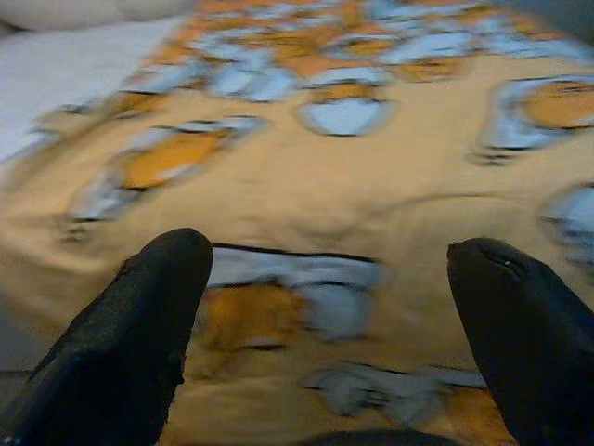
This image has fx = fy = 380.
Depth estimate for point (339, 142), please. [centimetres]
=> 47.5 cm.
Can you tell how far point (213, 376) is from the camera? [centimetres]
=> 49.8 cm.
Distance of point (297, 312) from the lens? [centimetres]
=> 44.4 cm.
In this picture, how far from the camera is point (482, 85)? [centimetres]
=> 55.2 cm.
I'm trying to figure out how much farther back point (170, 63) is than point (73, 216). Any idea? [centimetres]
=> 36.4 cm.
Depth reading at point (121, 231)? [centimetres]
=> 44.5 cm.
